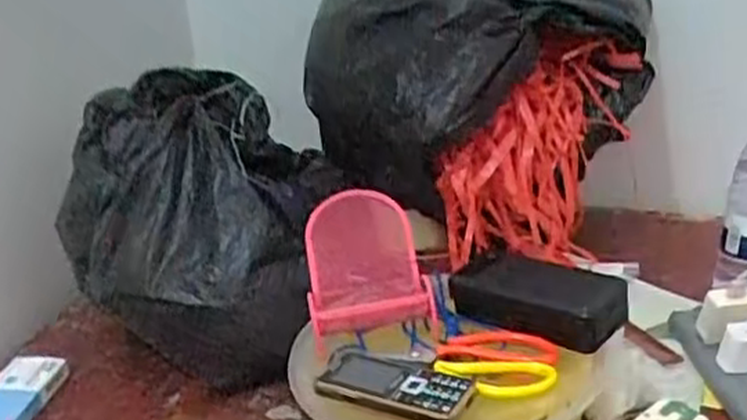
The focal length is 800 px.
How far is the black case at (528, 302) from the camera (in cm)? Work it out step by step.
Opposite edges: (449, 280), (627, 321)
Actual size ≈ 17.2 cm
Apparent size = √((627 - 449)² + (321 - 280)²) = 183 px
Distance = focal length · actual size / apparent size = 800 · 17.2 / 183 = 75.2 cm
